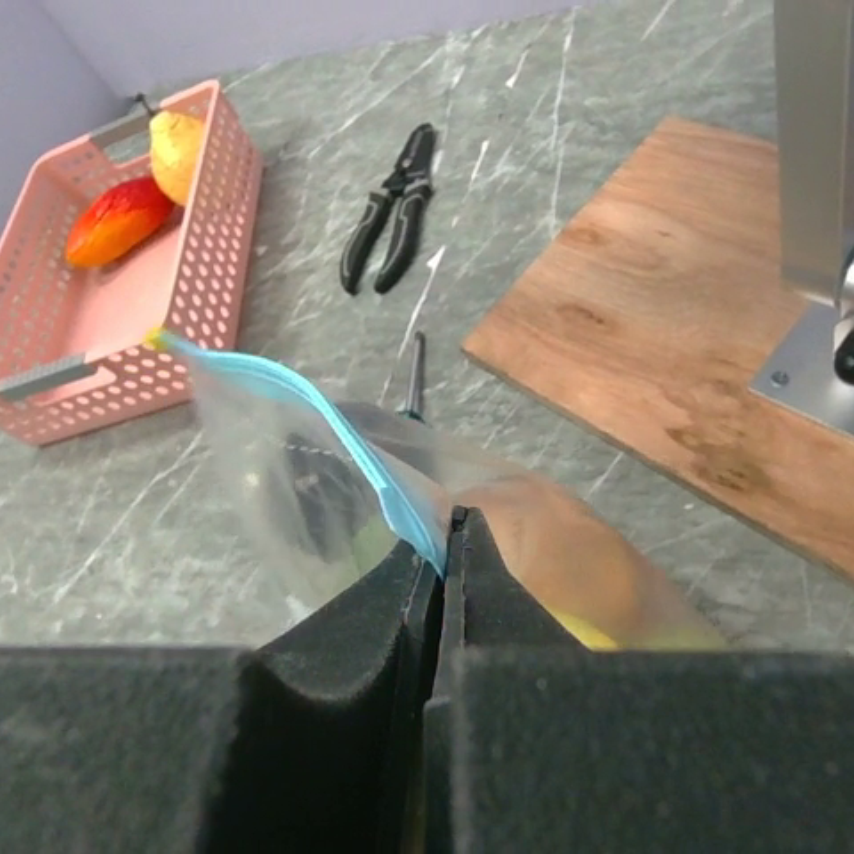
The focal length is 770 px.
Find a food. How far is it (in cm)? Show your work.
Pixel: (128, 212)
Edge pixels: (67, 258), (158, 191)
Size in pixels = √((158 − 67)² + (258 − 191)²) = 113 px
Actual size ≈ 10.1 cm
Distance from the camera = focal length × actual size ÷ size in pixels = 770 × 10.1 ÷ 113 = 68.8 cm
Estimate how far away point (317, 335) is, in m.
0.566
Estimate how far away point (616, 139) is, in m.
0.556
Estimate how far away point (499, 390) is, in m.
0.477
